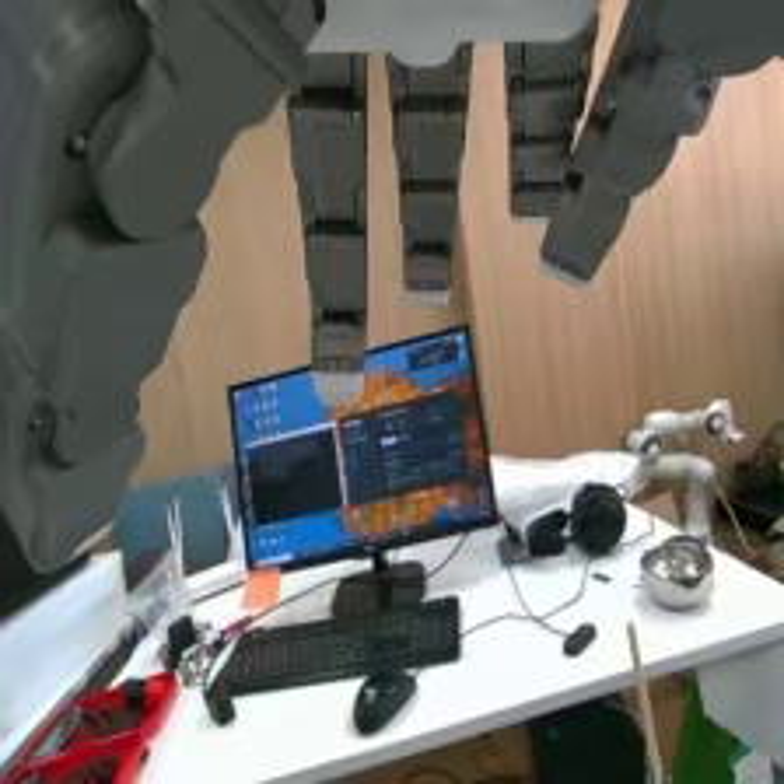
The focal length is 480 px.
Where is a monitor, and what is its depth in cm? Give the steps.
Position in the image: (400, 463)
Opposite edges: (240, 485), (481, 425)
Apparent size = sqrt((481 - 240)**2 + (485 - 425)**2) = 248 px
Real size ~ 52.5 cm
Distance = focal length * real size / apparent size = 480 * 52.5 / 248 = 101.6 cm
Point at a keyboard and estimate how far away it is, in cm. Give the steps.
Position in the image: (421, 635)
Opposite edges: (224, 667), (458, 628)
Apparent size = sqrt((458 - 224)**2 + (667 - 628)**2) = 237 px
Real size ~ 42.7 cm
Distance = focal length * real size / apparent size = 480 * 42.7 / 237 = 86.5 cm
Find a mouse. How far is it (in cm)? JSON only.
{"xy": [383, 694], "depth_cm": 67.9}
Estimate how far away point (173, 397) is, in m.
2.518
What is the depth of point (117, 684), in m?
0.915
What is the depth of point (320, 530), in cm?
101.5
